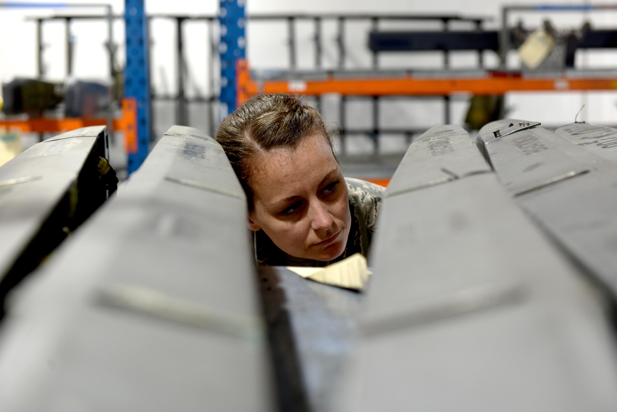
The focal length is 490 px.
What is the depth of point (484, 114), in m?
3.13
